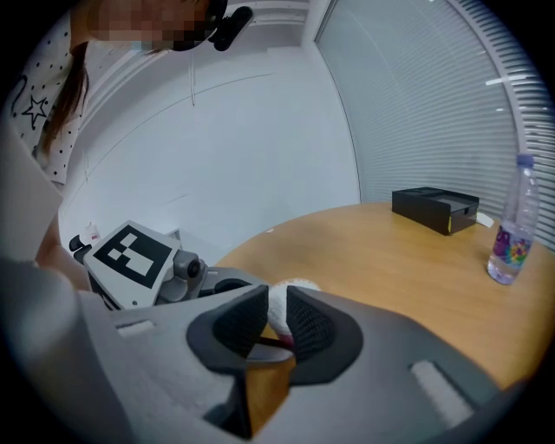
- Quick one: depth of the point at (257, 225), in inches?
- 52.3 inches.
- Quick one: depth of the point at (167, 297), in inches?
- 3.3 inches.
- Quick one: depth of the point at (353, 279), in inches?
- 7.8 inches.
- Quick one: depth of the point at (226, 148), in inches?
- 44.0 inches.
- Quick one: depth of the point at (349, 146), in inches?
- 38.0 inches.
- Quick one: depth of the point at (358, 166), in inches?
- 38.2 inches.
